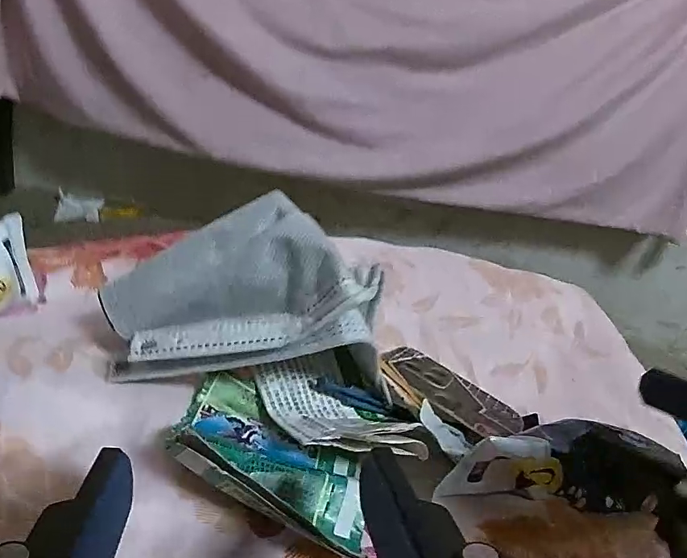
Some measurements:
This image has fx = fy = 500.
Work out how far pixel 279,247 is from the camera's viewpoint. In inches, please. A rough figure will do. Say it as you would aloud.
Seven inches.
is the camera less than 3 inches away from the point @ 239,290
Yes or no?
No.
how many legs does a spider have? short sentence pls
A spider has eight legs.
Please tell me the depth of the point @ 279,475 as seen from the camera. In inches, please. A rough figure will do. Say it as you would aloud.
Six inches.
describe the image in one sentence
A pile of mixed items, including a folded grey cloth-like piece, a green printed package and some crumpled wrappers, sits on a pale pink patterned sheet with a plain pink cloth hanging behind and dark gripper fingers at the bottom.
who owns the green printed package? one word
Unknown
